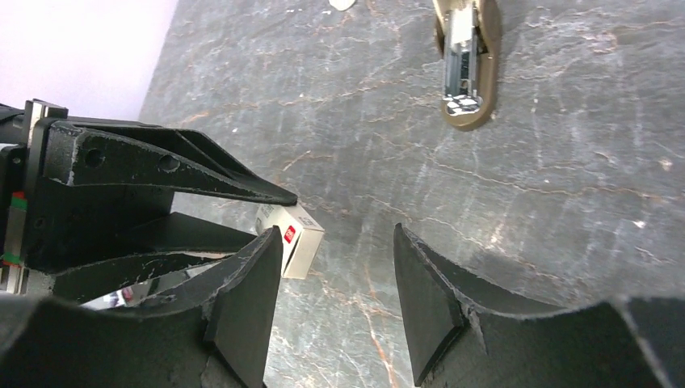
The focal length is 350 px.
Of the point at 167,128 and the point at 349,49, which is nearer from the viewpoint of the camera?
the point at 167,128

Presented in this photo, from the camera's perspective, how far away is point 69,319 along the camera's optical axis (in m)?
0.037

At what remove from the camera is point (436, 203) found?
0.192 m

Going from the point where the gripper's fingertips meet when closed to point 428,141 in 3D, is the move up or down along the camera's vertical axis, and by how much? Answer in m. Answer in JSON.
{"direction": "up", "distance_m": 0.048}

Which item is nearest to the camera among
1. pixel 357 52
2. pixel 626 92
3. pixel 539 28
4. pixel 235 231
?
pixel 626 92

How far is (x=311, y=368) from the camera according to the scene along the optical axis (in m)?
0.227

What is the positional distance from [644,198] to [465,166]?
74 millimetres

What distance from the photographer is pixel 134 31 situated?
65.1 centimetres

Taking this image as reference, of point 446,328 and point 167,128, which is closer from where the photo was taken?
point 446,328

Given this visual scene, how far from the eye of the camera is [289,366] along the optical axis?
24.1 cm

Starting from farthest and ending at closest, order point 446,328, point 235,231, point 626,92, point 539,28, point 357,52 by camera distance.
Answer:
point 357,52 → point 235,231 → point 539,28 → point 626,92 → point 446,328

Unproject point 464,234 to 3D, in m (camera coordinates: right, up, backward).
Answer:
(0.063, -0.020, -0.177)

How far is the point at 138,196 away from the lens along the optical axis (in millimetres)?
192

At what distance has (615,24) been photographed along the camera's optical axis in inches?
5.95

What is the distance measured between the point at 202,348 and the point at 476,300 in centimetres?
5.5

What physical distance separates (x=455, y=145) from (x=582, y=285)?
0.089 metres

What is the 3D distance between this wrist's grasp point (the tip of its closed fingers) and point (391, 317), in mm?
75

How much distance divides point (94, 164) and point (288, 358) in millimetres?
177

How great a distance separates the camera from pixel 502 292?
3.21 inches

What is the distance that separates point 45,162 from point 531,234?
0.201 meters

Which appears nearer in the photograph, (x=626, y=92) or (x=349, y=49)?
(x=626, y=92)

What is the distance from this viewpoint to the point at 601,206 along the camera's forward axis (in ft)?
0.463

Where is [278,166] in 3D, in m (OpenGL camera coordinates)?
(-0.053, 0.024, -0.299)

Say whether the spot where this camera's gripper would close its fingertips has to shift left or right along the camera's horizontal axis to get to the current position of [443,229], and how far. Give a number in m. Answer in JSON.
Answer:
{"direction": "right", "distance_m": 0.056}

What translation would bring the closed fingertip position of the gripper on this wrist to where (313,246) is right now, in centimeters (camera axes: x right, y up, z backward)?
(-1.3, -1.1, -4.0)

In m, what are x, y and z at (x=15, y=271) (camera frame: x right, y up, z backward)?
(-0.132, -0.031, -0.141)

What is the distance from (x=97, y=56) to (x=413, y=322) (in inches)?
29.80
